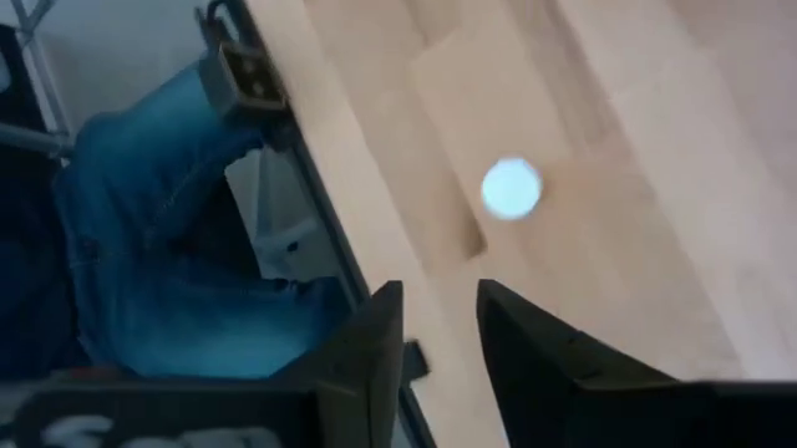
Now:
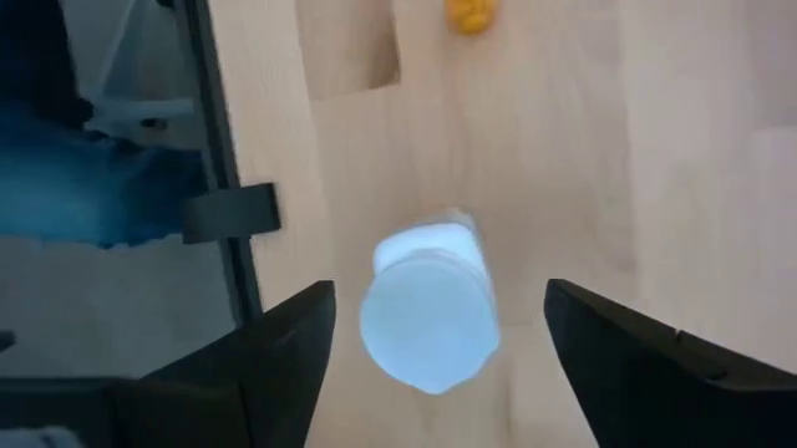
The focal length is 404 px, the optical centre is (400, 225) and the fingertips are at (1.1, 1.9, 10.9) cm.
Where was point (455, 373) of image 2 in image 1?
out of view
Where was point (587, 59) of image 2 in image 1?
[628, 202]
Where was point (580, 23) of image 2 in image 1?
[614, 178]
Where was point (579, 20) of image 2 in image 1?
[612, 177]
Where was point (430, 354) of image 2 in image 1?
out of view
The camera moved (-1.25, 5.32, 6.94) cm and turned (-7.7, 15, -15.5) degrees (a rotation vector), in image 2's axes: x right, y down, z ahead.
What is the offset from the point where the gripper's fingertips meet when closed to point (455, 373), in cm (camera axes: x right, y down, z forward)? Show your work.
Match in image 1: out of view, so can't triangulate
Depth by eye ≈ 11.3 cm
Right of the camera = (x - centre x) · depth / focal length = (455 - 400) · 11.3 / 404 = 1.5 cm
Down from the camera = (y - centre y) · depth / focal length = (373 - 225) · 11.3 / 404 = 4.1 cm
From the fingertips = (right, down, depth) - fingertips = (1.5, 4.1, 11.3) - (1.1, 1.9, 10.9) = (0.4, 2.2, 0.4) cm
Between the fingers? no
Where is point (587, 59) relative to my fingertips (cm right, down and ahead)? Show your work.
Match in image 1: (628, 202)
Lens distortion: small
Corrected for the turn = (628, 202) rotated by (7.7, -15, 15.5) degrees = (511, 195)
Shift in y = 195 - 59 = 136 px
Pixels from centre = 195 - 225 = -30 px
Depth = (focal length · move down - pixels from centre · move ahead) / shift = (404 · 5.32 - (-30) · 6.94) / 136 = (2149.28 - (-208.2)) / 136 = 2357.48 / 136 = 17.3 cm
Right of the camera ≈ 8.2 cm
Down from the camera ≈ -7.3 cm
From the fingertips = (right, down, depth) - fingertips = (8.2, -7.3, 17.3) - (1.1, 1.9, 10.9) = (7.1, -9.2, 6.4) cm
Between the fingers? no
